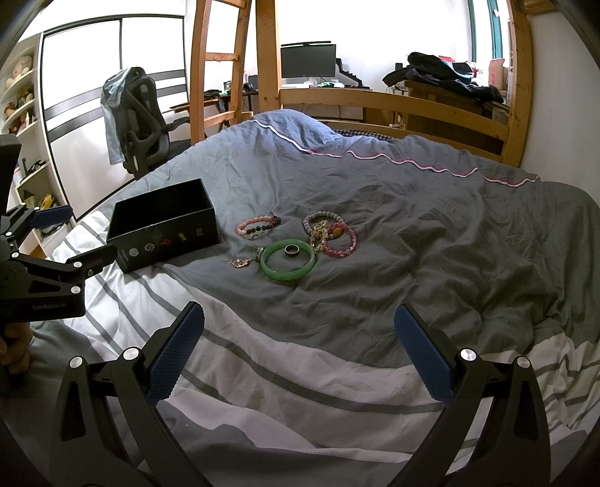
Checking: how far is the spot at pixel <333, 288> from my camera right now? Along the camera's viewing axis, the spot at pixel <333, 288> is 273mm out.
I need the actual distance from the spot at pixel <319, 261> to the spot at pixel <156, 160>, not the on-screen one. The spot at pixel <319, 261> and the spot at pixel <156, 160> are 1466mm apart.
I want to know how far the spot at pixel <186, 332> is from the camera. As far as I can tell, the spot at pixel <186, 332> is 86mm from the camera.
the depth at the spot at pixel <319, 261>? The scene depth at the spot at pixel <319, 261> is 307mm.
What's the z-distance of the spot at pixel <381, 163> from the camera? The spot at pixel <381, 163> sits 515mm from the camera.
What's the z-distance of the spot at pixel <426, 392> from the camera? From the lens, the spot at pixel <426, 392> is about 156mm away.
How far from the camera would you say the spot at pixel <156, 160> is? In camera coordinates, the spot at pixel <156, 160> has a depth of 1246mm.
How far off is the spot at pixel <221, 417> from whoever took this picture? The spot at pixel <221, 417> sits 136mm from the camera.
